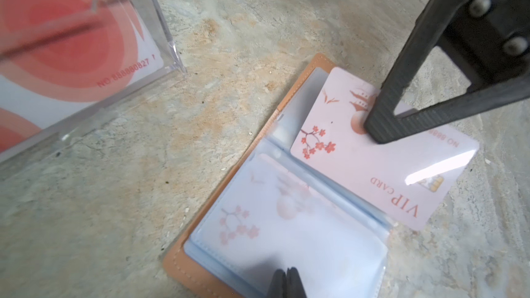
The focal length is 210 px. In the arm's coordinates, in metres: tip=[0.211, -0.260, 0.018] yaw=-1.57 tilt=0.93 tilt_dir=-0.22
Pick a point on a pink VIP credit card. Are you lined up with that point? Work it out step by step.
Pink VIP credit card: at (383, 162)
Going straight down, the gripper lands at: (282, 274)
Error right in the image ≈ 0.050 m
Error up in the image ≈ 0.051 m
Image right, in the arm's axes = (cos(yaw), sin(yaw)) = (cos(-1.57), sin(-1.57)) = (0.001, -1.000)
Image up, in the arm's axes = (-sin(yaw), cos(yaw)) = (1.000, 0.001)
Move = error right · image right + error up · image up = 0.050 · (0.001, -1.000) + 0.051 · (1.000, 0.001) = (0.051, -0.050) m
Target = tip + move = (0.211, -0.260) + (0.051, -0.050) = (0.262, -0.310) m
Length of the move = √(0.051² + (-0.050)²) = 0.071 m
Lined up (within 0.02 m)? 0.071 ≥ 0.02, so no
